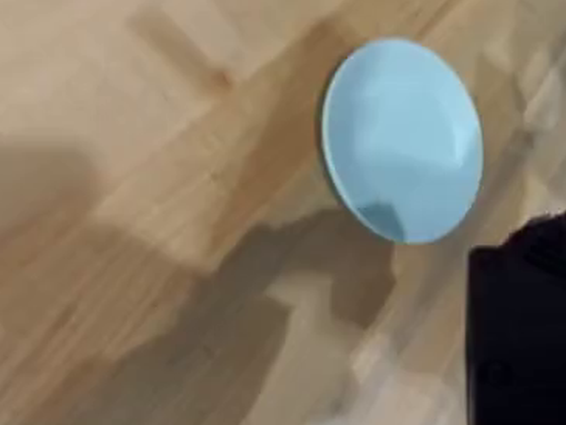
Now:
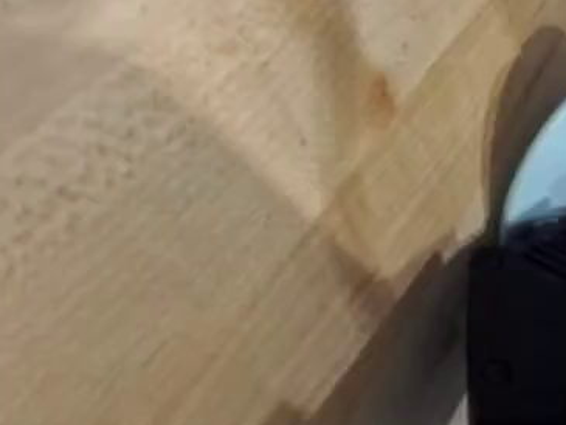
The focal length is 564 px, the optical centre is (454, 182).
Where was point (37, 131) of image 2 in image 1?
[30, 79]
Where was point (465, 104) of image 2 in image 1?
[300, 87]
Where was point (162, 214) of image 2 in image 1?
[85, 117]
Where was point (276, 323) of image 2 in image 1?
[155, 180]
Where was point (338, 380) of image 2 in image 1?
[204, 223]
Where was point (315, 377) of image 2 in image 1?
[186, 216]
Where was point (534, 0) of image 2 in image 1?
[365, 27]
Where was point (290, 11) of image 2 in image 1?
[151, 37]
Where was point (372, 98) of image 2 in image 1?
[214, 78]
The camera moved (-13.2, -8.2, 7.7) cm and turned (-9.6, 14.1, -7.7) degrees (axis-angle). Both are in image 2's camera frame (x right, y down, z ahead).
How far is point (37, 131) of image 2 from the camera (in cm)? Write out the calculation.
In image 1: (30, 79)
Lens distortion: small
With the camera's turn undone = (30, 79) rotated by (9.6, -14.1, 7.7) degrees = (-252, -156)
Parallax in x = -252 - 37 = -289 px
Pixels from centre = -252 - 454 = -706 px
Depth = (focal length × move right - pixels from centre × move ahead) / parallax = (564 × (-13.2) - (-706) × 7.7) / (-289) = (-7444.8 - (-5436.2)) / (-289) = -2008.6 / (-289) = 7.0 cm
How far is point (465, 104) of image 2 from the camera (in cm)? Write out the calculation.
In image 1: (300, 87)
Lens distortion: small
With the camera's turn undone = (300, 87) rotated by (9.6, -14.1, 7.7) degrees = (148, -64)
Parallax in x = 148 - 465 = -317 px
Pixels from centre = 148 - 454 = -306 px
Depth = (focal length × move right - pixels from centre × move ahead) / parallax = (564 × (-13.2) - (-306) × 7.7) / (-317) = (-7444.8 - (-2356.2)) / (-317) = -5088.6 / (-317) = 16.1 cm
